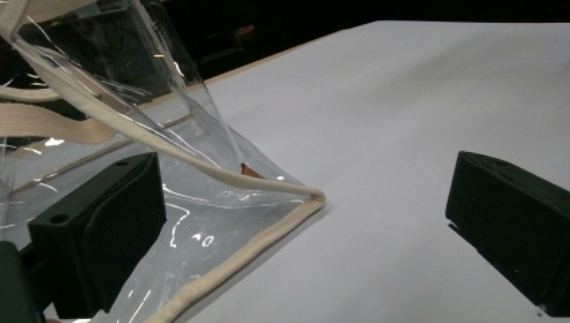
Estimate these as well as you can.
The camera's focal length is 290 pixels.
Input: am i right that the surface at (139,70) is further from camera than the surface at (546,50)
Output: nope
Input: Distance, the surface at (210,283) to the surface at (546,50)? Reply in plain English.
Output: Looks like 49.1 cm.
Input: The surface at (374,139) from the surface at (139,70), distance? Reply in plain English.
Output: roughly 26.4 cm
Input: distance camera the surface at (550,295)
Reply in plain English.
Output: Approximately 6.4 cm.
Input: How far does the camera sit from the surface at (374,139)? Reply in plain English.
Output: 26.5 cm, roughly.
